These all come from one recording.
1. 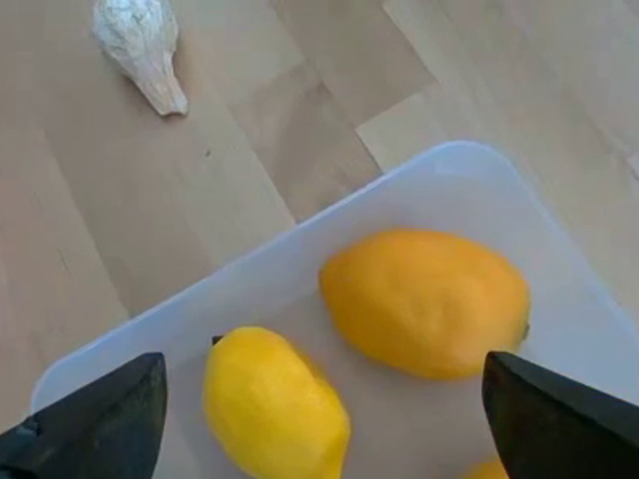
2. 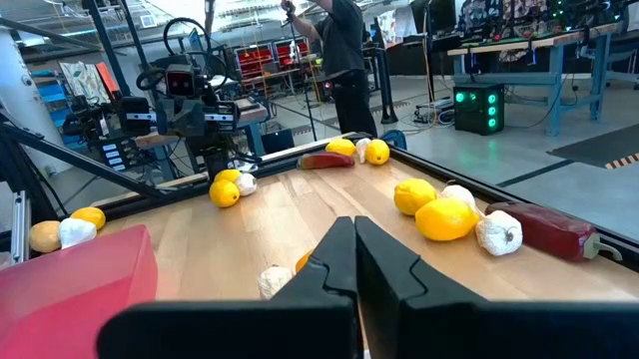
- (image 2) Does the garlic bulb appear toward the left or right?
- Right
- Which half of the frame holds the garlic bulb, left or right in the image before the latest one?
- Left
